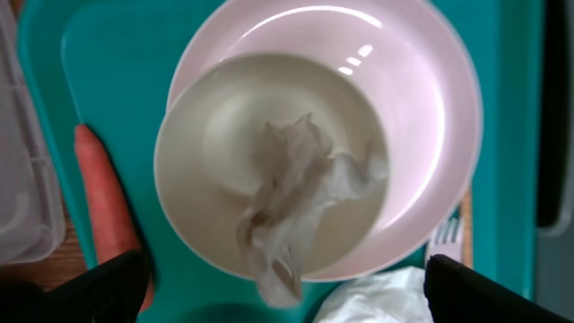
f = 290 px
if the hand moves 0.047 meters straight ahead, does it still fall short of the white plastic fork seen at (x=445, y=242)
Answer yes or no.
yes

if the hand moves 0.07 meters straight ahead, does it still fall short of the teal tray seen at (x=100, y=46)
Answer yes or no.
yes

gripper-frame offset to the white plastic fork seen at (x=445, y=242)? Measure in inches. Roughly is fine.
right: 4, down: 3, forward: 3

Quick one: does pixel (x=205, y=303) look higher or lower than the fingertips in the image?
lower

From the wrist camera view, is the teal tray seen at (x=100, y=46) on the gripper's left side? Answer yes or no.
yes

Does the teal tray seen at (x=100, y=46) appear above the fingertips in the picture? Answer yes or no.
yes

